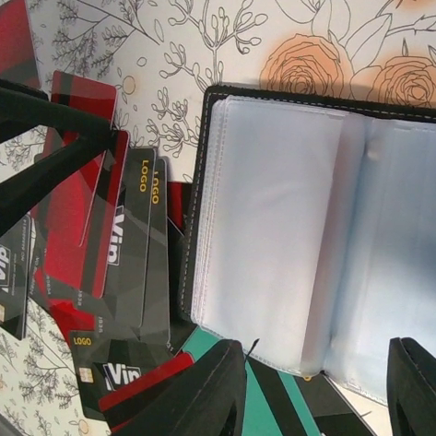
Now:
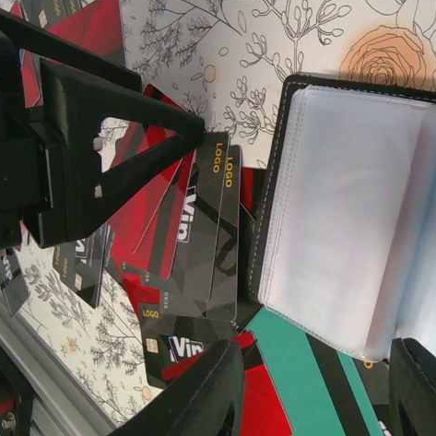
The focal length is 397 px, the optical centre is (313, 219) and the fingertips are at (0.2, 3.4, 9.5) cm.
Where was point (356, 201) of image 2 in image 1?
[282, 214]
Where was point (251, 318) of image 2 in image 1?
[186, 339]
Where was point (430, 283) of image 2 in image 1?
[359, 292]
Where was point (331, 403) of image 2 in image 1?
[273, 418]
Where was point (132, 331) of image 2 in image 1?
[64, 361]
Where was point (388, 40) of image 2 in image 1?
[305, 48]
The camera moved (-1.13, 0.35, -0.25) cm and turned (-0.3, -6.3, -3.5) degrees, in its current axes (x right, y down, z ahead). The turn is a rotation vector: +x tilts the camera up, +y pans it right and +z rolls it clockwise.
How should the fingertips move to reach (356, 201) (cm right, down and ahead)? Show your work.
Match in image 1: (282, 214)
Lens distortion: small
With the camera's turn undone = (282, 214) rotated by (0.3, 6.3, 3.5) degrees = (326, 211)
Disparity in x = 326 − 356 = -30 px
Pixels from centre = 326 − 313 = 13 px
Depth = (focal length × move right − pixels from centre × move ahead) ÷ disparity = (397 × (-1.13) − 13 × (-0.25)) ÷ (-30) = (-448.61 − (-3.25)) ÷ (-30) = -445.36 ÷ (-30) = 14.8 cm
Right of the camera = (x − centre x) × depth ÷ focal length = (356 − 313) × 14.8 ÷ 397 = 1.6 cm
Down from the camera = (y − centre y) × depth ÷ focal length = (201 − 219) × 14.8 ÷ 397 = -0.7 cm
From the fingertips = (right, down, depth) − fingertips = (1.6, -0.7, 14.8) − (0.2, 3.4, 9.5) = (1.4, -4.1, 5.3) cm
Between the fingers? no
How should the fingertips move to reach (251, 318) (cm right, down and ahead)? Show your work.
Match in image 1: (186, 339)
Lens distortion: small
With the camera's turn undone = (186, 339) rotated by (0.3, 6.3, 3.5) degrees = (226, 327)
Disparity in x = 226 − 251 = -25 px
Pixels from centre = 226 − 313 = -87 px
Depth = (focal length × move right − pixels from centre × move ahead) ÷ disparity = (397 × (-1.13) − (-87) × (-0.25)) ÷ (-25) = (-448.61 − 21.75) ÷ (-25) = -470.36 ÷ (-25) = 18.8 cm
Right of the camera = (x − centre x) × depth ÷ focal length = (251 − 313) × 18.8 ÷ 397 = -2.9 cm
Down from the camera = (y − centre y) × depth ÷ focal length = (318 − 219) × 18.8 ÷ 397 = 4.7 cm
From the fingertips = (right, down, depth) − fingertips = (-2.9, 4.7, 18.8) − (0.2, 3.4, 9.5) = (-3.1, 1.3, 9.3) cm
Between the fingers? no
